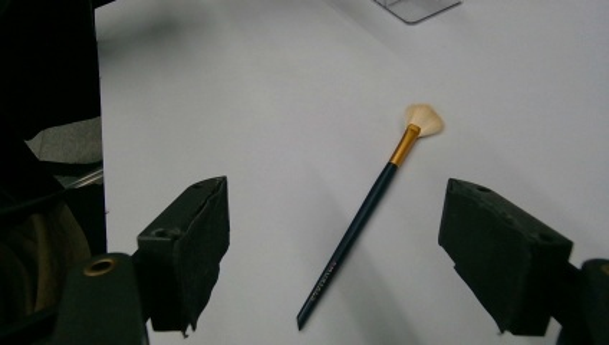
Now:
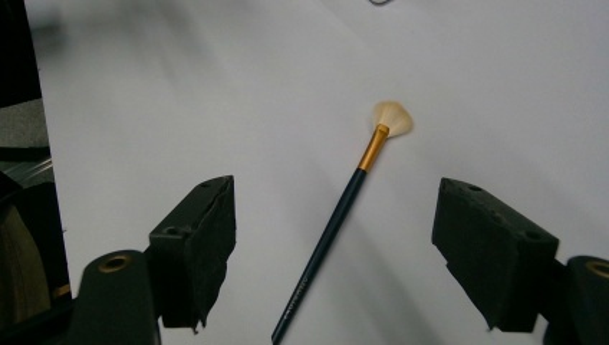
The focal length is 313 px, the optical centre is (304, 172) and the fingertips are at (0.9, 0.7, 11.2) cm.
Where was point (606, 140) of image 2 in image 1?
out of view
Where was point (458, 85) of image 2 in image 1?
[490, 91]
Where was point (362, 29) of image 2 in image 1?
[395, 44]
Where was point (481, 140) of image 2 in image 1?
[512, 141]
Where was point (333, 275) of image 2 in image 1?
[353, 273]
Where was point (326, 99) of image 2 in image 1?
[359, 103]
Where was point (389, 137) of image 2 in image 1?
[420, 136]
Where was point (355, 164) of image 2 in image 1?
[386, 160]
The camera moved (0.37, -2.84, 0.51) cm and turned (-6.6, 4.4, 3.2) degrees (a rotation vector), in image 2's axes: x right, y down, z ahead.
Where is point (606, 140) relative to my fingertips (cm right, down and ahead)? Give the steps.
Same point in image 1: out of view, so can't triangulate
Depth by eye ≈ 17.4 cm
Right of the camera = (x - centre x) × depth / focal length = (606 - 304) × 17.4 / 313 = 16.8 cm
Down from the camera = (y - centre y) × depth / focal length = (140 - 172) × 17.4 / 313 = -1.8 cm
From the fingertips = (right, down, depth) - fingertips = (16.8, -1.8, 17.4) - (0.9, 0.7, 11.2) = (15.9, -2.5, 6.2) cm
Between the fingers? no
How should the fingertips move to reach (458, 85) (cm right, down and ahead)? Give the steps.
Same point in image 1: (490, 91)
Lens distortion: small
Without the rotation = (490, 91) rotated by (6.6, -4.4, -3.2) degrees = (459, 46)
Shift in y = 46 - 85 = -39 px
Pixels from centre = 46 - 172 = -126 px
Depth = (focal length × move down - pixels from centre × move ahead) / shift = (313 × (-2.84) - (-126) × 0.51) / (-39) = (-888.92 - (-64.26)) / (-39) = -824.66 / (-39) = 21.1 cm
Right of the camera = (x - centre x) × depth / focal length = (458 - 304) × 21.1 / 313 = 10.4 cm
Down from the camera = (y - centre y) × depth / focal length = (85 - 172) × 21.1 / 313 = -5.9 cm
From the fingertips = (right, down, depth) - fingertips = (10.4, -5.9, 21.1) - (0.9, 0.7, 11.2) = (9.5, -6.6, 9.9) cm
Between the fingers? no
